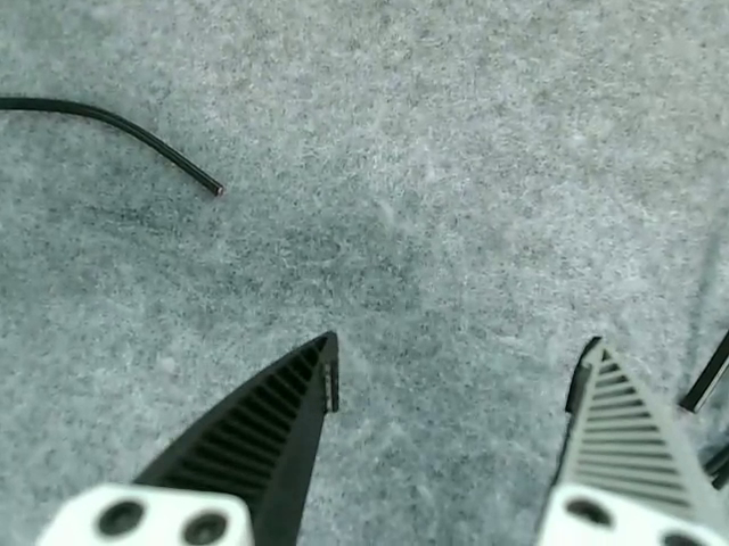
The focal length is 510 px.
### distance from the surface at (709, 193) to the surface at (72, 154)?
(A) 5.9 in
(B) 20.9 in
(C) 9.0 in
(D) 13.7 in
C

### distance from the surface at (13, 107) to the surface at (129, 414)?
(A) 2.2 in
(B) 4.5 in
B

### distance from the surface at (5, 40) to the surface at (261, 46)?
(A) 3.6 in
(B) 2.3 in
A

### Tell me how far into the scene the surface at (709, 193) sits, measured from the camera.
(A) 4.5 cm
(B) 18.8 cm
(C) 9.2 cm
B

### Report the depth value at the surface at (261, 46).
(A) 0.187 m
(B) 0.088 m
A

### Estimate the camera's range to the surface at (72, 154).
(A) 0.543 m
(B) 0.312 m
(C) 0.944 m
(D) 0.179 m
D

